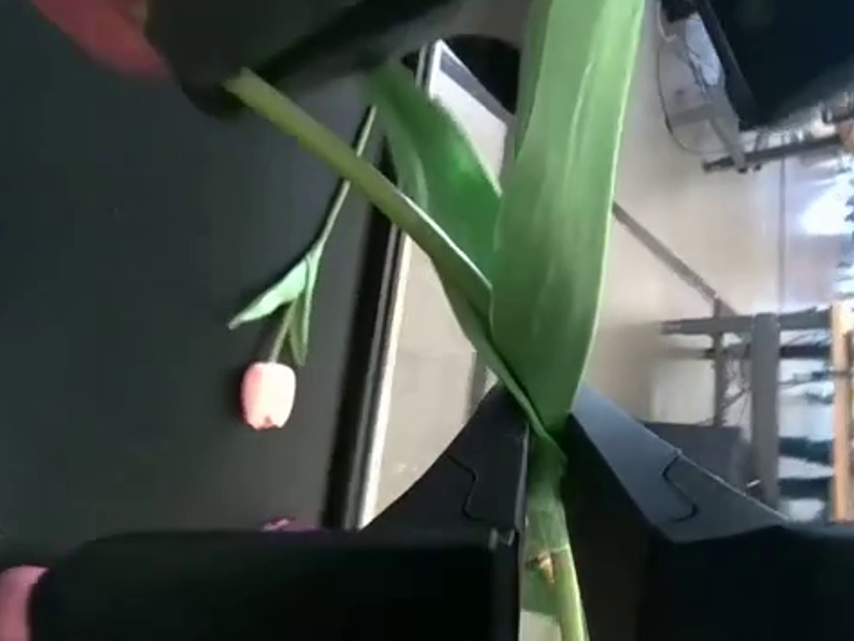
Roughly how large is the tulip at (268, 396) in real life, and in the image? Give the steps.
True span: about 4.9 cm
Edges: (268, 362), (268, 428)
Span in the image = 428 - 362 = 66 px
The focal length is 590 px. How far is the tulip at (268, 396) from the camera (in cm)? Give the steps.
Depth = focal length * true span / span in the image = 590 * 4.9 / 66 = 43.8 cm
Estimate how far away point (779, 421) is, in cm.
260.1
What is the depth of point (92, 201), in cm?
37.0
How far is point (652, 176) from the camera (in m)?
2.990
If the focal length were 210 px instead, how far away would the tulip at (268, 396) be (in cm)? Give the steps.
Depth = focal length * true span / span in the image = 210 * 4.9 / 66 = 15.6 cm
